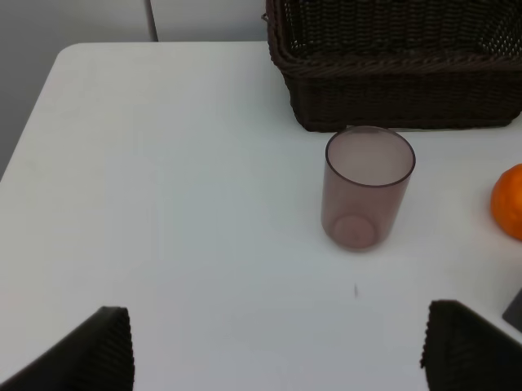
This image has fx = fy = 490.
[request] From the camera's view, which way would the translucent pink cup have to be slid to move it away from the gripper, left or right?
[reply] right
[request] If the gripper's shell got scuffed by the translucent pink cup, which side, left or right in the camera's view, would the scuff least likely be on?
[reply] left
